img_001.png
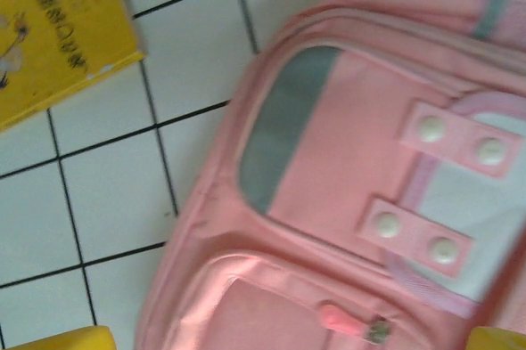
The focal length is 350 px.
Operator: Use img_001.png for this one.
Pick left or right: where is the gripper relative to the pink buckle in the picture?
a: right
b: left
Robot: b: left
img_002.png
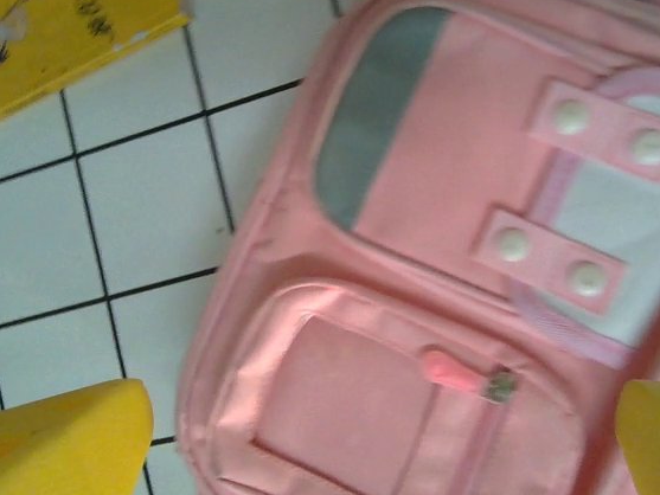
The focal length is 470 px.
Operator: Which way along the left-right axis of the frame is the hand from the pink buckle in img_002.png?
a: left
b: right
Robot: a: left
